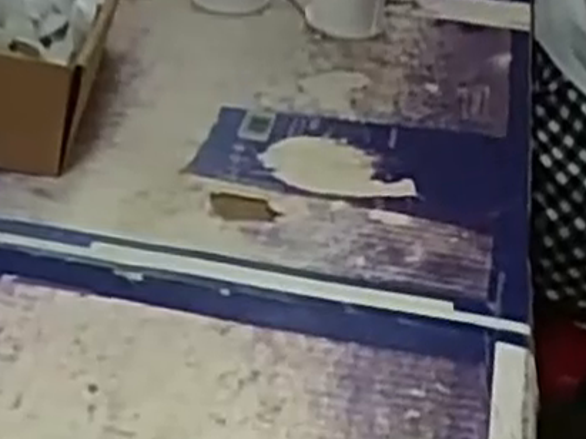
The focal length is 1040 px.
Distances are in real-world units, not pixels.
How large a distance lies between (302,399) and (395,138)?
0.23 m

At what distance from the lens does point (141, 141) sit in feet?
2.00

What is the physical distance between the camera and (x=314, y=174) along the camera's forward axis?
58.7cm

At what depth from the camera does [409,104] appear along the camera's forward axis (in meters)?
0.66

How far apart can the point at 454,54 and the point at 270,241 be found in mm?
262

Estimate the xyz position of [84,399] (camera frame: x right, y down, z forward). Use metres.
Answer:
(-0.085, 0.074, 0.441)

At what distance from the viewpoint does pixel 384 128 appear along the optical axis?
640 mm

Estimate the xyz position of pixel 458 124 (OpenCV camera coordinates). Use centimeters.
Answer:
(10.4, -5.9, 64.9)

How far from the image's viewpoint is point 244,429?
0.44 m

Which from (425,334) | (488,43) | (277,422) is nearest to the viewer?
(277,422)

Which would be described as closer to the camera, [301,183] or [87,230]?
[87,230]

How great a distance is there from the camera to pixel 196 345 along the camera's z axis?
1.548 feet

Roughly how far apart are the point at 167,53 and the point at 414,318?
0.30 m

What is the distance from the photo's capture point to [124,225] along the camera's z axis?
0.53 m

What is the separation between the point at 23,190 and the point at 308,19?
273 millimetres

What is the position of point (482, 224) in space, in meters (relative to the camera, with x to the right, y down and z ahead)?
(0.102, 0.003, 0.560)

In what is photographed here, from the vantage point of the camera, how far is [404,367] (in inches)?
18.40

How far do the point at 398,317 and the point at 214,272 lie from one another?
3.57 inches

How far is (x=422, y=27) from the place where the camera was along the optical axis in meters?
0.77

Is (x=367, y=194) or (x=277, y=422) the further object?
(x=367, y=194)

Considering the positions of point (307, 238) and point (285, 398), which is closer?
point (285, 398)

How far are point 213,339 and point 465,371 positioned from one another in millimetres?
114

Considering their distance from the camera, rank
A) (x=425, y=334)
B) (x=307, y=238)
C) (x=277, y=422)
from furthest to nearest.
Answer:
(x=307, y=238) > (x=425, y=334) > (x=277, y=422)
